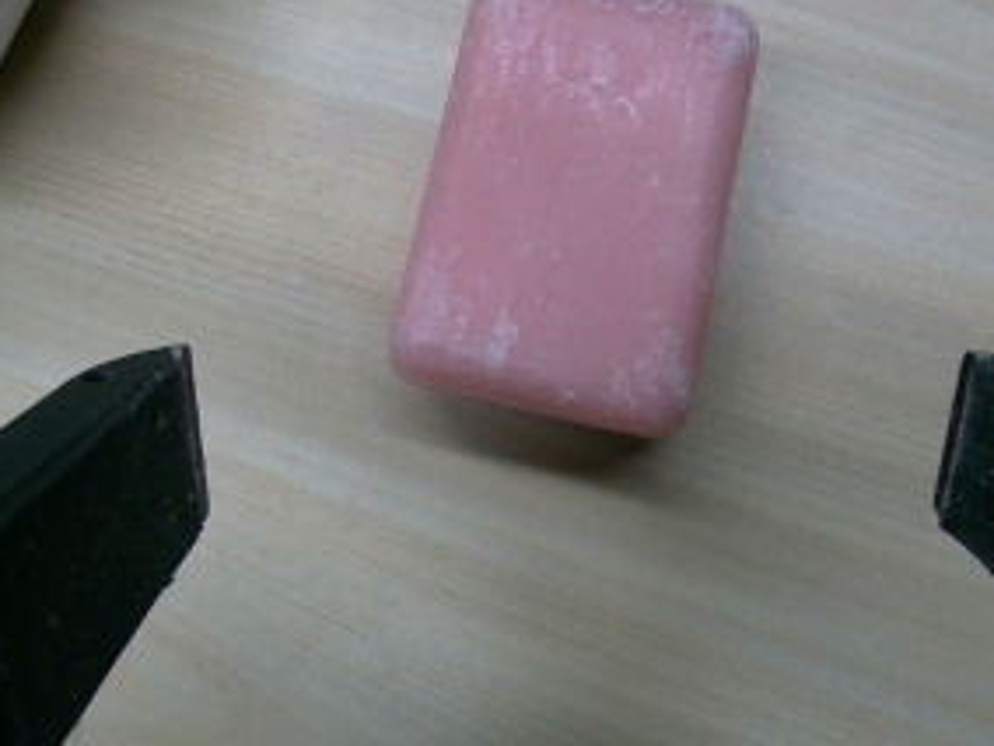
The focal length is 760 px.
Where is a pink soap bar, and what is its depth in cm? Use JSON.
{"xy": [575, 201], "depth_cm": 12.6}
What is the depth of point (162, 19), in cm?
17.6
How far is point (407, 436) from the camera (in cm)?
15.5
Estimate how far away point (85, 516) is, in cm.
6.8
